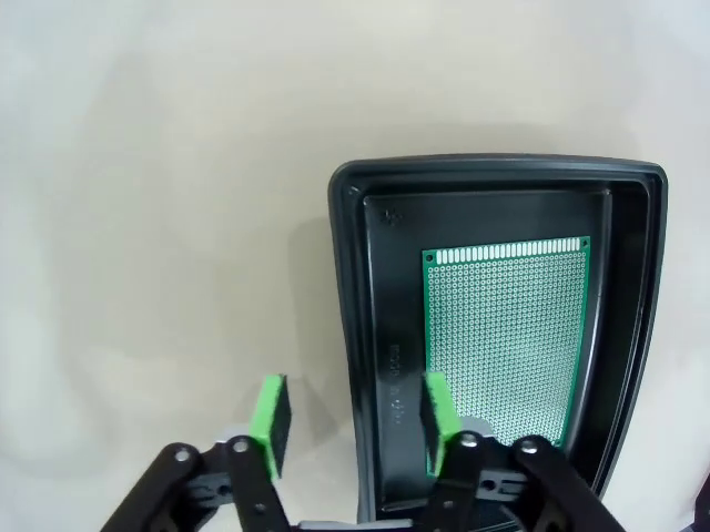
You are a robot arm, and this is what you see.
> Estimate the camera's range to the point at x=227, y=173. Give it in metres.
Estimated at 0.15 metres.
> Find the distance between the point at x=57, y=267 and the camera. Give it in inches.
Close to 6 inches.
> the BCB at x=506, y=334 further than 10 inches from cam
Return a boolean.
false
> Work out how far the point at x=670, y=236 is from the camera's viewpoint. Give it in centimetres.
Close to 16 centimetres.
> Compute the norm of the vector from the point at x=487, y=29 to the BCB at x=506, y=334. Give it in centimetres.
Somewhere around 13 centimetres.
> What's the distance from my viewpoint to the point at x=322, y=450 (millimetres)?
Around 183 millimetres.
